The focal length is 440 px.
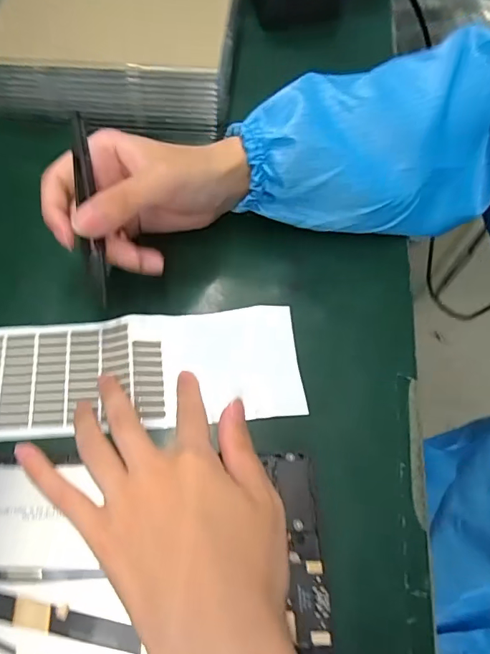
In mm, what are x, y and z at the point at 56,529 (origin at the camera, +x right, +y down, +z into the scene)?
(-99, 107, 204)

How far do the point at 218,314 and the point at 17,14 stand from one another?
37.5 cm

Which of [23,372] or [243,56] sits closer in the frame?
[23,372]

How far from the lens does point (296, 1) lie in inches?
18.75

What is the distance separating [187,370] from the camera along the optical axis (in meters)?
0.288

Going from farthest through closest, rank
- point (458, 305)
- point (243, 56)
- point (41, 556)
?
point (458, 305), point (243, 56), point (41, 556)

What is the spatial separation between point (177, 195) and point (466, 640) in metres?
0.332

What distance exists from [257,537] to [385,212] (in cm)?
24.5

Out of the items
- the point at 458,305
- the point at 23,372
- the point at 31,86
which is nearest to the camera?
the point at 23,372

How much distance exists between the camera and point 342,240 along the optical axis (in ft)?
1.173

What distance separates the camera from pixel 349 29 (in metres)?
0.512

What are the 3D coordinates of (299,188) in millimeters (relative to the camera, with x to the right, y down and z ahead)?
(32, -87, 322)

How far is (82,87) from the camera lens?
1.250 feet

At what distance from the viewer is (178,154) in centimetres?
29.8

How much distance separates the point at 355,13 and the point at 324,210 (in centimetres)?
27.1

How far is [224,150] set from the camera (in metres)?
0.314

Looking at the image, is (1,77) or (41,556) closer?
(41,556)

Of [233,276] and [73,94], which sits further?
[73,94]

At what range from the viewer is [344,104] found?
326mm

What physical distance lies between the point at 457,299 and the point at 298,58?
30.85 inches

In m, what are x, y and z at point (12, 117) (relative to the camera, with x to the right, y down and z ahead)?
(-0.206, -0.178, 0.398)

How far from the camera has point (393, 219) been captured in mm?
346

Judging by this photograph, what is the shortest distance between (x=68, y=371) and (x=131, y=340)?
4.7 cm
